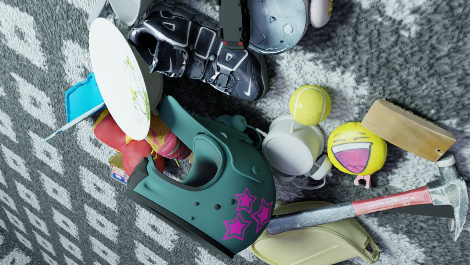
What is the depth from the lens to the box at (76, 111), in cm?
81.2
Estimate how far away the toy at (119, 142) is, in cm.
84.5
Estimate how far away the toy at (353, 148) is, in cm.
54.8
